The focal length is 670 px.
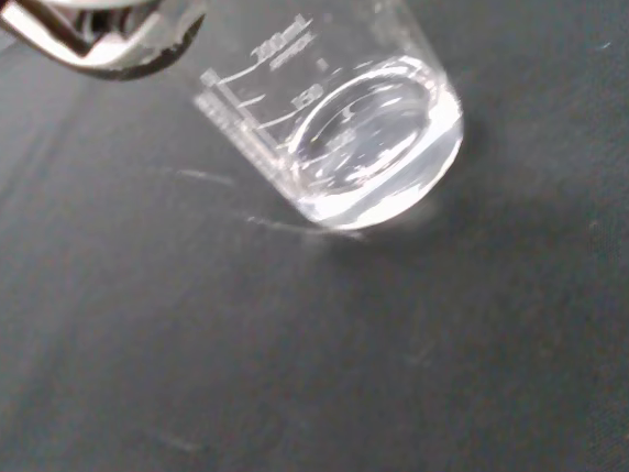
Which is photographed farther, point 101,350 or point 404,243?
point 101,350

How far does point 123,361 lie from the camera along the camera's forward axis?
24.6 centimetres

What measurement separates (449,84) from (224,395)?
12.9 centimetres

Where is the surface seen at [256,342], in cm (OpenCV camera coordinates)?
(-1.8, 3.4, 21.4)

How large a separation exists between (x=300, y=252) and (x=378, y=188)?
0.122ft

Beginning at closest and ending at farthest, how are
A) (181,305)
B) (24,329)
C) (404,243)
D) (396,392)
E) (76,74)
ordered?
(396,392), (404,243), (181,305), (24,329), (76,74)

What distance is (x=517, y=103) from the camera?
0.211 meters

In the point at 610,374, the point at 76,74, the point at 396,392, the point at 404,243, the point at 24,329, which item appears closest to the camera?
the point at 610,374

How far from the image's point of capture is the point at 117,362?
0.248 metres

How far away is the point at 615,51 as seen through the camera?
20.2cm

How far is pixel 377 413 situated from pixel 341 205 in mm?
67

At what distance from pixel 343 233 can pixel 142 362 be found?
0.087 meters

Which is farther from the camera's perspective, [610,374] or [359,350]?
[359,350]

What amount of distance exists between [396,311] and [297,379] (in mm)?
35

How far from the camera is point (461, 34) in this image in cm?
24.7

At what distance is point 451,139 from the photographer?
0.698ft

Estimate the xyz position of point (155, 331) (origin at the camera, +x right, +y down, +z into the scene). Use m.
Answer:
(-0.058, 0.035, 0.246)

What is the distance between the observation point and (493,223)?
190 mm

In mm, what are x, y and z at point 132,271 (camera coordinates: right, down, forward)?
(-75, 15, 277)

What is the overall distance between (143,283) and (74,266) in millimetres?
56

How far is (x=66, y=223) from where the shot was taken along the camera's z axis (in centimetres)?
33.4

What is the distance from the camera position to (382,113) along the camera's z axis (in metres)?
0.204

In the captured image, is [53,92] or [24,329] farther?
[53,92]
